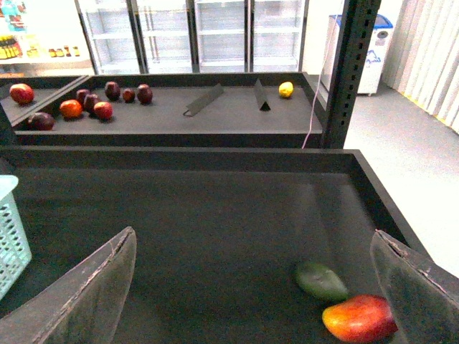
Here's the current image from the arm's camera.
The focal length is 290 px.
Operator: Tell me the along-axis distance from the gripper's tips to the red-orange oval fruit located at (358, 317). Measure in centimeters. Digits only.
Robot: 18.9
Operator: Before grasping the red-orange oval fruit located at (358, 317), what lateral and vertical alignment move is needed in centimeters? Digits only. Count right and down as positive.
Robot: [18.7, 33.3]
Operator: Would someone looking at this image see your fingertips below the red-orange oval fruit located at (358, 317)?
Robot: no
